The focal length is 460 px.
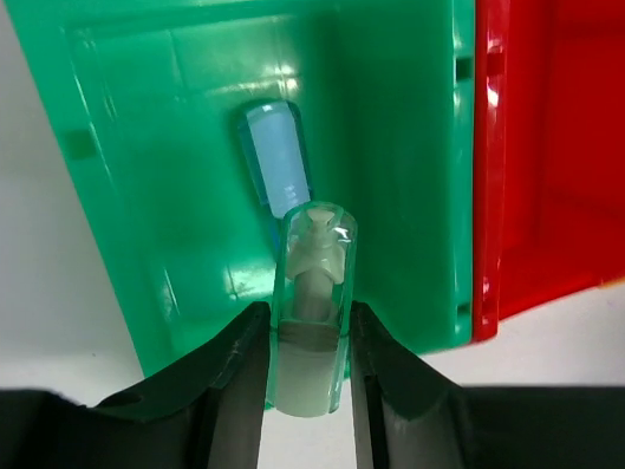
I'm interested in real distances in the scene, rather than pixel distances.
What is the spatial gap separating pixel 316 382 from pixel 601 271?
0.191m

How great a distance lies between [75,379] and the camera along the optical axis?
21.3cm

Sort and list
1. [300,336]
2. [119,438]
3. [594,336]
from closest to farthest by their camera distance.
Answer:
[119,438], [300,336], [594,336]

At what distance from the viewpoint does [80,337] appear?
20.7cm

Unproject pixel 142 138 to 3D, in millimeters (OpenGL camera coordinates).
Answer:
(-68, 38, -188)

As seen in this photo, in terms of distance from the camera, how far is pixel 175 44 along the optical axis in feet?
0.593

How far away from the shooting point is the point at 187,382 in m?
0.082

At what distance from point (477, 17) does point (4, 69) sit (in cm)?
16.1

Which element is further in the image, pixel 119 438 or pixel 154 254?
pixel 154 254

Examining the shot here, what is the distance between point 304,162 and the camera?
207 millimetres

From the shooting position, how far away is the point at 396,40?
0.169 meters

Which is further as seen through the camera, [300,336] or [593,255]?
[593,255]

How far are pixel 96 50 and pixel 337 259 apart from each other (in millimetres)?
122

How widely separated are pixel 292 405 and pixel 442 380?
0.242 feet

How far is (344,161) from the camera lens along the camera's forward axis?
0.716ft

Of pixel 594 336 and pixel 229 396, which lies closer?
pixel 229 396

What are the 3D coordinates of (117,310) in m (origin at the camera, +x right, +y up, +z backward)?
(-0.088, -0.034, -0.209)

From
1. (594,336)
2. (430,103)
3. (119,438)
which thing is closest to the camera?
(119,438)

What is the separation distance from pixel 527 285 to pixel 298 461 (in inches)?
6.73

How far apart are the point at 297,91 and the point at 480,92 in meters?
0.083

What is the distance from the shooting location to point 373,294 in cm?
23.7

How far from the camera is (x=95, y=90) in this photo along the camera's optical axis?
0.178 m

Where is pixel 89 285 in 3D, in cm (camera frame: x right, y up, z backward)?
(-9.7, -2.2, -20.2)
